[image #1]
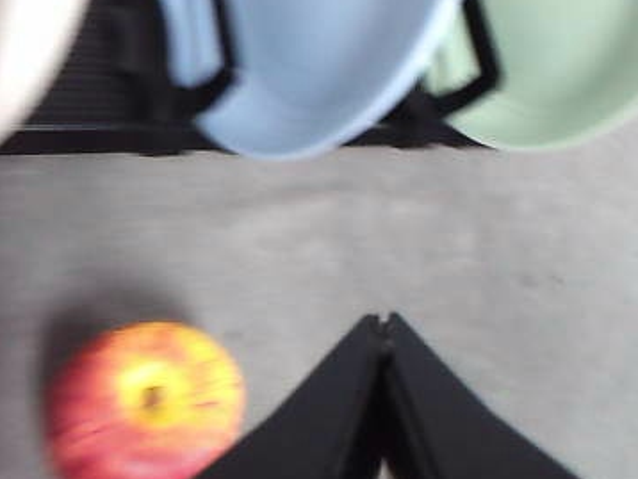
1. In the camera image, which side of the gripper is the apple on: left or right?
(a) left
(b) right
a
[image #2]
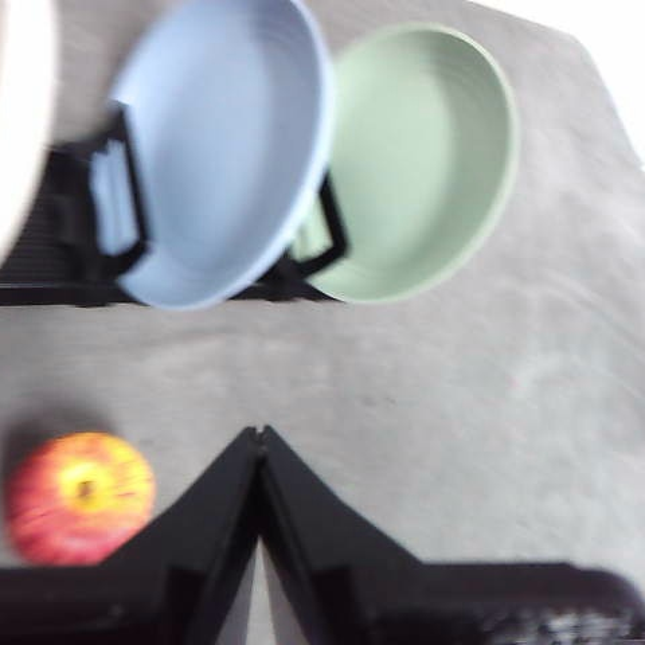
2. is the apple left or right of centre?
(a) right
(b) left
b
